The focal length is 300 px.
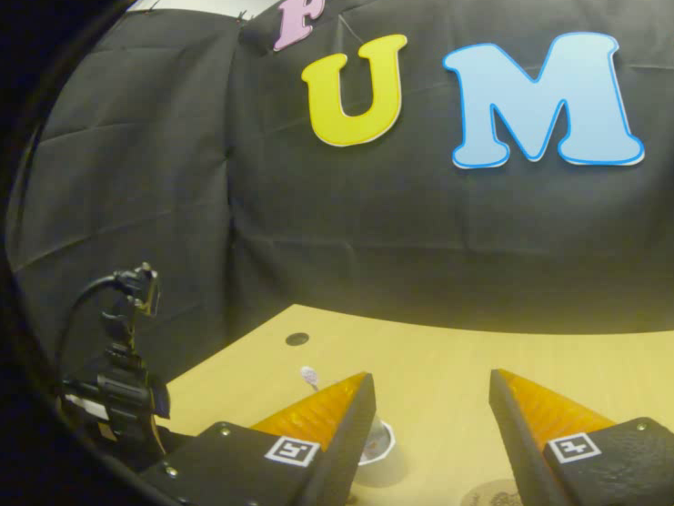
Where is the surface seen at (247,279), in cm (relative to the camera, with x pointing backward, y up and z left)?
(-107.3, -11.1, 34.5)

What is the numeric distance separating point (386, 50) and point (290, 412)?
798mm

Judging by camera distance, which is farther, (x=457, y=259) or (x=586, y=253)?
(x=457, y=259)

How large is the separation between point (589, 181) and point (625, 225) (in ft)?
0.366

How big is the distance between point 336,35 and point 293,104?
10.64 inches

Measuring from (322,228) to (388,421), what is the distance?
584mm

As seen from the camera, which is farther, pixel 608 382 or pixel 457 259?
pixel 457 259

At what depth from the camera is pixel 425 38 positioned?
49.4 cm

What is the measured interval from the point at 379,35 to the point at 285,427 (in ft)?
2.824

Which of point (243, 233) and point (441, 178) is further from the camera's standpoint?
point (243, 233)

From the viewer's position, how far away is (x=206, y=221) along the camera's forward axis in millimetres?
977

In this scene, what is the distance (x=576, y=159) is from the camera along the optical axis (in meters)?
0.347

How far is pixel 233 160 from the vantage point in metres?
0.974

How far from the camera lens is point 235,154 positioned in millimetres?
963

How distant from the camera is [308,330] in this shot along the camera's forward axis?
67.9 cm

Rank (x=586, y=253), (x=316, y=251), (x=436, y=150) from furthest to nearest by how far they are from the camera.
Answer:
1. (x=316, y=251)
2. (x=436, y=150)
3. (x=586, y=253)

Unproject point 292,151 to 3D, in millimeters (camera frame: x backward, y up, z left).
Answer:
(-821, 332, 150)

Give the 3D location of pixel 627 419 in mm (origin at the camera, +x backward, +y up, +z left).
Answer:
(-182, -279, -362)

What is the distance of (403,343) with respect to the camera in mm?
555

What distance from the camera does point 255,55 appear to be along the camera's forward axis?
0.839m

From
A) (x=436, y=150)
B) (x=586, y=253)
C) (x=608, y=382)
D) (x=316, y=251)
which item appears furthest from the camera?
(x=316, y=251)

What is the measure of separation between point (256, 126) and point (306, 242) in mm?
483

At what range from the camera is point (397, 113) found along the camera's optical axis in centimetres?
60.6
